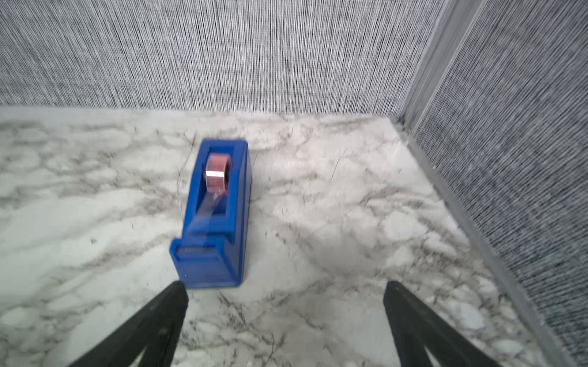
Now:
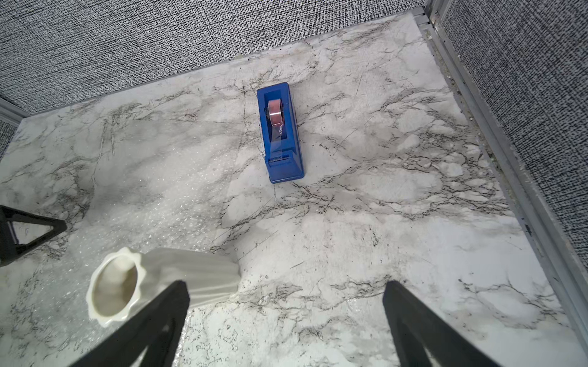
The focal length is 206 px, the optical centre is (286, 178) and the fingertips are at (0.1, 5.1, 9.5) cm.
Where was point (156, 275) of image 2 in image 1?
out of view
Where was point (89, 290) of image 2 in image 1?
out of view
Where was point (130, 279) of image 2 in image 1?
out of view
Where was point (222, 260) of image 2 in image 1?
out of view
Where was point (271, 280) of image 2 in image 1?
out of view
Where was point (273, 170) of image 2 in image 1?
[183, 266]
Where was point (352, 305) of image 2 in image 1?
out of view
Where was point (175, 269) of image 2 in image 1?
out of view
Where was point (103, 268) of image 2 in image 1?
out of view
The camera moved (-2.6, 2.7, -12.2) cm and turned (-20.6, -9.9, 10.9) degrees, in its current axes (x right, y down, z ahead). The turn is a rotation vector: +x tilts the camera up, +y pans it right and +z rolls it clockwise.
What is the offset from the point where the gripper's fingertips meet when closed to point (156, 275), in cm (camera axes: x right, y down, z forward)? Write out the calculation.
Match in image 1: out of view, so can't triangulate
Depth by eye ≈ 17.4 cm
Right of the camera ≈ -11.1 cm
Down from the camera ≈ 7.7 cm
Offset = (right, down, depth) - fingertips = (-11.1, 7.7, 17.4) - (0.1, 5.1, 9.5) = (-11.2, 2.6, 7.9) cm
Between the fingers? no
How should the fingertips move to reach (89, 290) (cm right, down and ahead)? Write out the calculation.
Match in image 1: out of view, so can't triangulate
Depth by eye ≈ 16.4 cm
Right of the camera ≈ -15.7 cm
Down from the camera ≈ 8.4 cm
Offset = (right, down, depth) - fingertips = (-15.7, 8.4, 16.4) - (0.1, 5.1, 9.5) = (-15.8, 3.3, 6.9) cm
Between the fingers? no
